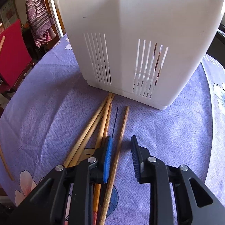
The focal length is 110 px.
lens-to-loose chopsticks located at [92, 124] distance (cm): 13.9
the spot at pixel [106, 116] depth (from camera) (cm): 14.0
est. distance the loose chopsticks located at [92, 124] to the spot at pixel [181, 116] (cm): 12.8
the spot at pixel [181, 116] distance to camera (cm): 13.5
